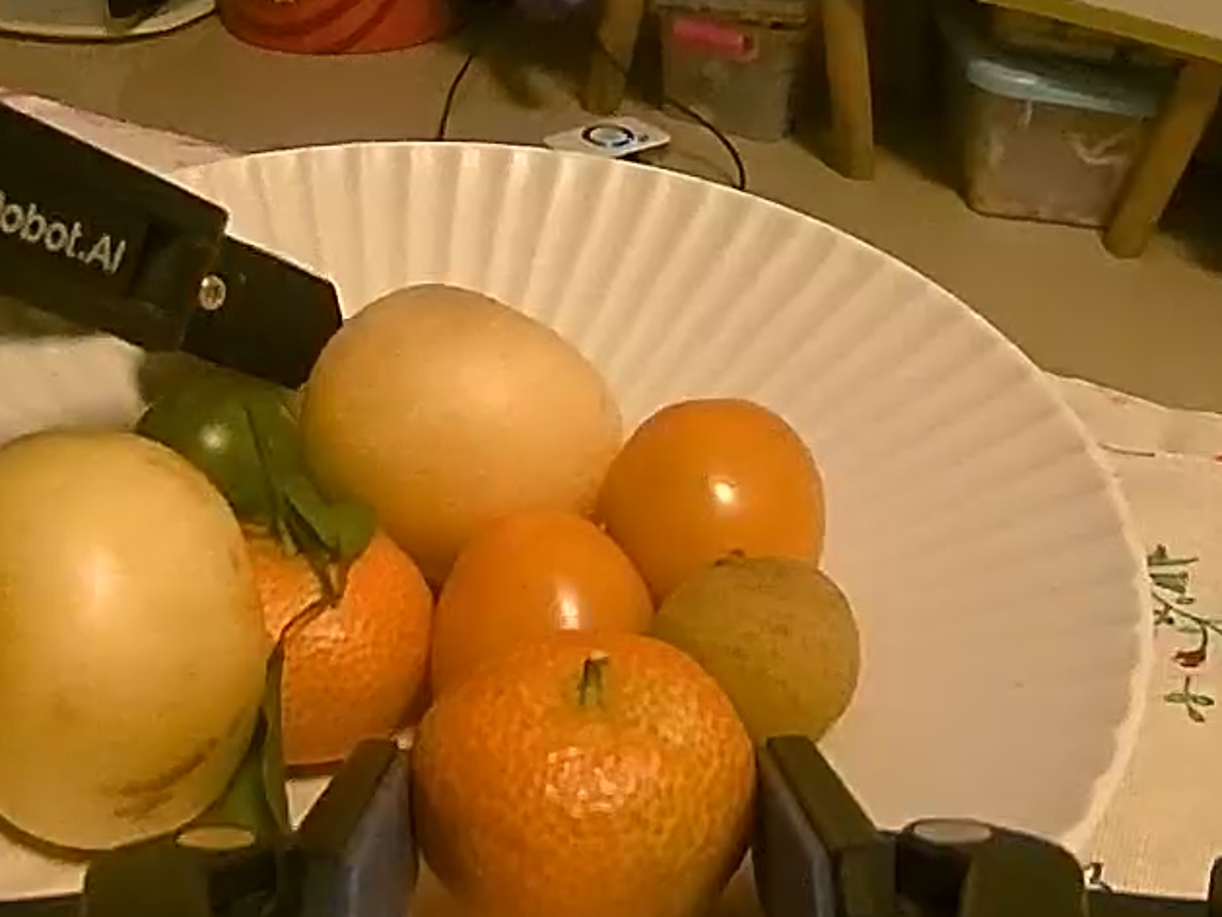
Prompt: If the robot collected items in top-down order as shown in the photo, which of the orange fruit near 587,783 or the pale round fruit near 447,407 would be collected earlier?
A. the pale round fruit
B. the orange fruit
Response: A

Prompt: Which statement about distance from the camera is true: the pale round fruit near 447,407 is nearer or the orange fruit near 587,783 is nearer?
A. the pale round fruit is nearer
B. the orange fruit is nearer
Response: B

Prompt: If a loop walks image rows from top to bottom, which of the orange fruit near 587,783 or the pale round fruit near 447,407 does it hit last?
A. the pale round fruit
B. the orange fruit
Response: B

